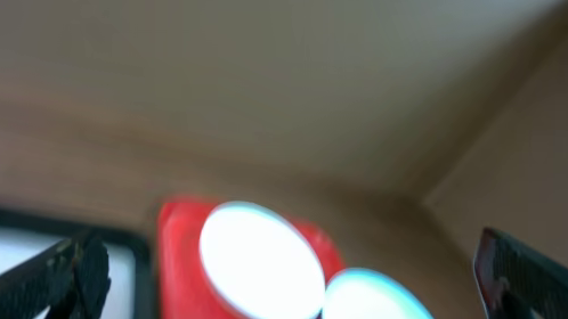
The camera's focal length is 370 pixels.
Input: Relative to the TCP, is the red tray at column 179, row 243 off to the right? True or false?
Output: false
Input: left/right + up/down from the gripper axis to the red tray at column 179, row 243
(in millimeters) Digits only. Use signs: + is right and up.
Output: (-138, -267)
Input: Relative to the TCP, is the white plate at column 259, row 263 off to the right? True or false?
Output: false
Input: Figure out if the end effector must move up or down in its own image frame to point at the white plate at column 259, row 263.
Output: down
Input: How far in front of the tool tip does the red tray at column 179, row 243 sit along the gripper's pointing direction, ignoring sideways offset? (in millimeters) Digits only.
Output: 267
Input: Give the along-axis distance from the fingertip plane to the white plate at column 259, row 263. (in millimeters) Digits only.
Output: 289
